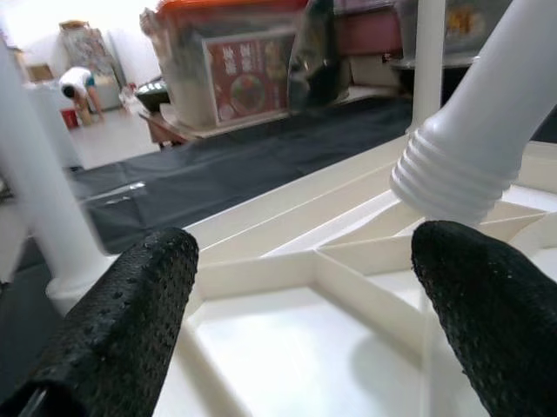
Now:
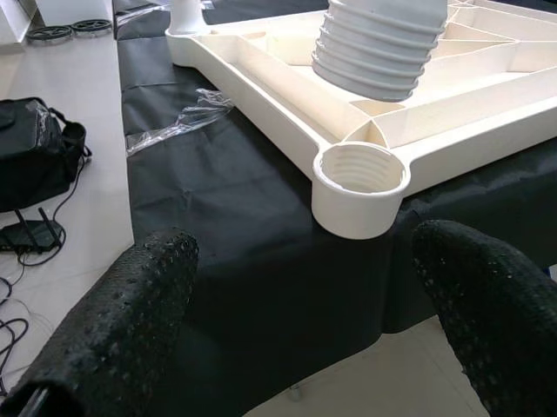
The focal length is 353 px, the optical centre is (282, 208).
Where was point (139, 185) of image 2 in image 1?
out of view
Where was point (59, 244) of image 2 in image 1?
out of view
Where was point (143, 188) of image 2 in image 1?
out of view
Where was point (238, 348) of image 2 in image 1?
out of view
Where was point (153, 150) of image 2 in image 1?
out of view
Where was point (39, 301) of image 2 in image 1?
out of view
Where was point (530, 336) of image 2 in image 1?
on the gripper
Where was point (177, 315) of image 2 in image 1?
on the gripper
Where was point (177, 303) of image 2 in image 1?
on the gripper
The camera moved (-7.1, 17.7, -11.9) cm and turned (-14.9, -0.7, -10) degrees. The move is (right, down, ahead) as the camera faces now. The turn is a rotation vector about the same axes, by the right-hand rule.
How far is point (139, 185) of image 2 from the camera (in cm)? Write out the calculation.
In image 1: out of view, so can't triangulate
Estimated depth ≈ 24.7 cm
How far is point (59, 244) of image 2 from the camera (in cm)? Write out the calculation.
In image 1: out of view, so can't triangulate
Estimated depth ≈ 118.1 cm
